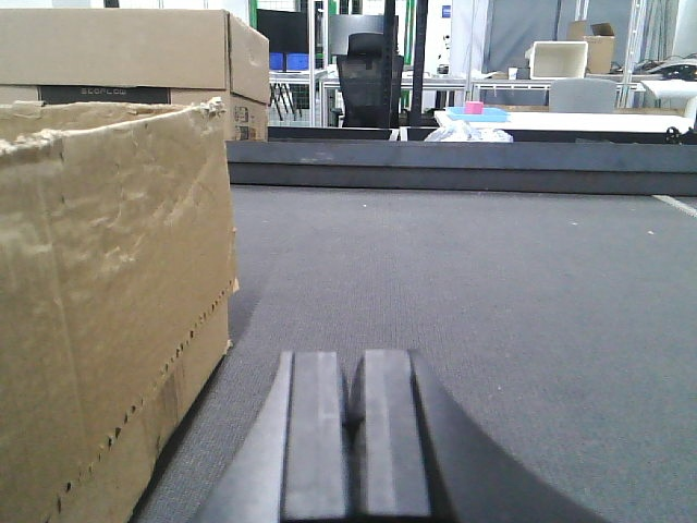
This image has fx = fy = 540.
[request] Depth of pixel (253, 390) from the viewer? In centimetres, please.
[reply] About 39.3 centimetres.
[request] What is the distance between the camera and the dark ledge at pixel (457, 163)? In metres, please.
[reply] Estimated at 0.989 metres.
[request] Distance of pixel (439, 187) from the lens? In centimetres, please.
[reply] The camera is 101.1 centimetres from pixel (439, 187).
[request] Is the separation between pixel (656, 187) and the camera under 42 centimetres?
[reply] no
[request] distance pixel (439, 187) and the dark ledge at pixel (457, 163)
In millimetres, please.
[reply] Roughly 56 millimetres.
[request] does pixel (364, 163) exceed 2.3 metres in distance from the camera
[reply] no
